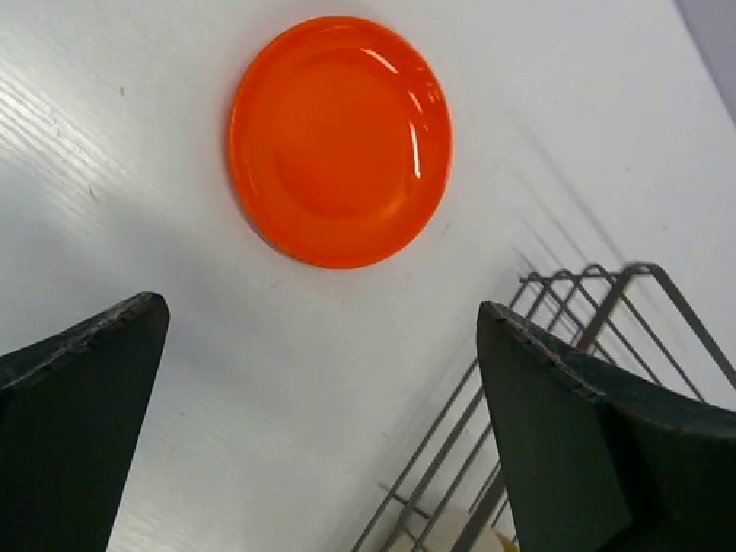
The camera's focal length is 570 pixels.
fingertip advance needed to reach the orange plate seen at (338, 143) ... 19 centimeters
